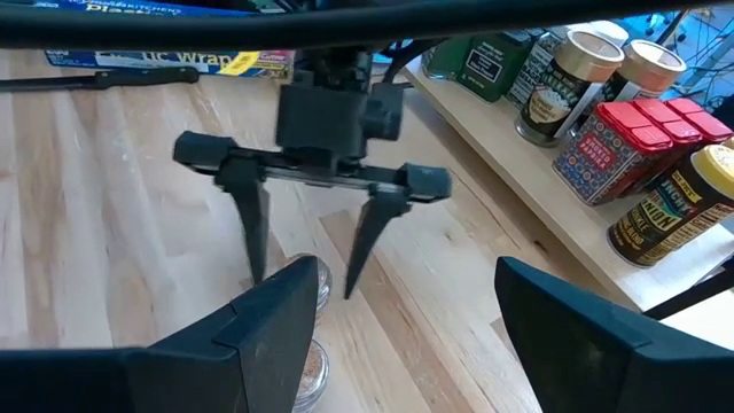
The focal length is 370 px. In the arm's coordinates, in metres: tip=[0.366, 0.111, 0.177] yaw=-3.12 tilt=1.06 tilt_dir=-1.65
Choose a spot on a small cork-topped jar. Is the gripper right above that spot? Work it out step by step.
Small cork-topped jar: at (314, 376)
Where the gripper would land: (337, 410)
Gap right in the picture ~ -0.018 m
Gap up in the picture ~ 0.017 m
Picture right, in the arm's axes = (cos(yaw), sin(yaw)) = (cos(-3.12), sin(-3.12)) = (-1.000, -0.022)
Picture up, in the arm's axes = (-sin(yaw), cos(yaw)) = (0.022, -1.000)
Move = gap right * picture right + gap up * picture up = -0.018 * (-1.000, -0.022) + 0.017 * (0.022, -1.000) = (0.018, -0.017) m
New position = tip + move = (0.366, 0.111) + (0.018, -0.017) = (0.384, 0.094) m
Length of the move = sqrt(0.018**2 + (-0.017)**2) = 0.025 m
Lined up (within 0.02 m)? 0.025 >= 0.02, so no
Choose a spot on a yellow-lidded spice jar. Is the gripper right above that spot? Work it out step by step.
Yellow-lidded spice jar: at (686, 205)
Where the gripper would land: (337, 410)
Gap right in the picture ~ 0.253 m
Gap up in the picture ~ 0.131 m
Picture right, in the arm's axes = (cos(yaw), sin(yaw)) = (cos(-3.12), sin(-3.12)) = (-1.000, -0.022)
Picture up, in the arm's axes = (-sin(yaw), cos(yaw)) = (0.022, -1.000)
Move = gap right * picture right + gap up * picture up = 0.253 * (-1.000, -0.022) + 0.131 * (0.022, -1.000) = (-0.250, -0.137) m
New position = tip + move = (0.366, 0.111) + (-0.250, -0.137) = (0.116, -0.026) m
Length of the move = sqrt((-0.250)**2 + (-0.137)**2) = 0.285 m
Lined up (within 0.02 m)? 0.285 >= 0.02, so no
